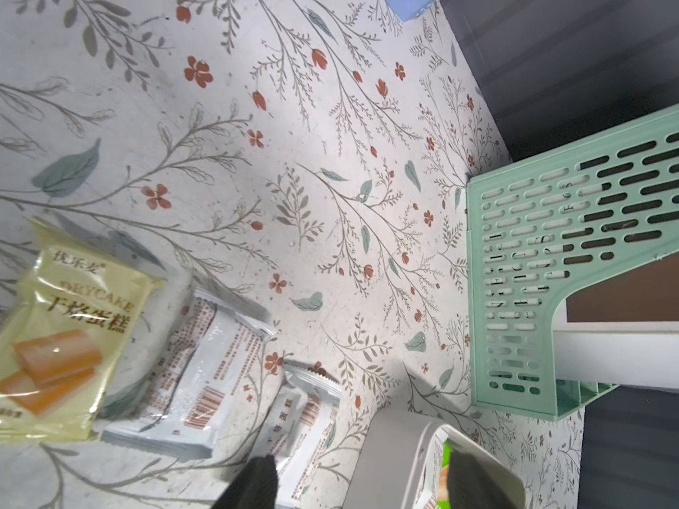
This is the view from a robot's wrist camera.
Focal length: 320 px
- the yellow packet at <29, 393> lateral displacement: Left: 13 centimetres
